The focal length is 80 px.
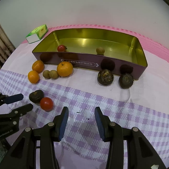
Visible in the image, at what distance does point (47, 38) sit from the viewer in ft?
0.860

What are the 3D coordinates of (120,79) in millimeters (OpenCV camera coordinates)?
(84, -12, 173)

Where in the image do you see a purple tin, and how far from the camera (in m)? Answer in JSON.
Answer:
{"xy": [81, 62], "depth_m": 0.196}

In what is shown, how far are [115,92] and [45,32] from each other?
0.523m

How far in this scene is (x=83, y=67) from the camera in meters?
0.212

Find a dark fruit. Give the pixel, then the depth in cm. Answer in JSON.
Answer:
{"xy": [36, 96], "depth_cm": 16.3}

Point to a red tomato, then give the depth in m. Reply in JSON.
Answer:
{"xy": [46, 103], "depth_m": 0.154}

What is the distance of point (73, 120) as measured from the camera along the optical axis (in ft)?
0.507

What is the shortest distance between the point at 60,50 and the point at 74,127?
229mm

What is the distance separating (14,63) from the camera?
30.4 cm

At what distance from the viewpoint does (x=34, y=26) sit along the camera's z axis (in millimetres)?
444

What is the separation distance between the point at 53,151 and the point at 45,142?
1.1cm

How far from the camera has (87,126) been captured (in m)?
0.146

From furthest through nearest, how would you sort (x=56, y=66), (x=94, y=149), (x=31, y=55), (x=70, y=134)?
(x=31, y=55) > (x=56, y=66) > (x=70, y=134) > (x=94, y=149)

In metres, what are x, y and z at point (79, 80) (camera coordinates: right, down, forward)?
(-0.011, -0.011, 0.200)

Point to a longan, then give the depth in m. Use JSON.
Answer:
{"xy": [100, 50], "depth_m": 0.212}

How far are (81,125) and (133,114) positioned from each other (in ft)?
0.372

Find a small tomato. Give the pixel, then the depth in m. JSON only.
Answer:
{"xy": [61, 48], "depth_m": 0.238}

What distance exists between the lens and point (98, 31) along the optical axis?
0.242 m

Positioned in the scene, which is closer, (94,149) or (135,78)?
(94,149)

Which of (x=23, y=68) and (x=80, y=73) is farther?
(x=23, y=68)

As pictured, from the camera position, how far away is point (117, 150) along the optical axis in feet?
0.134
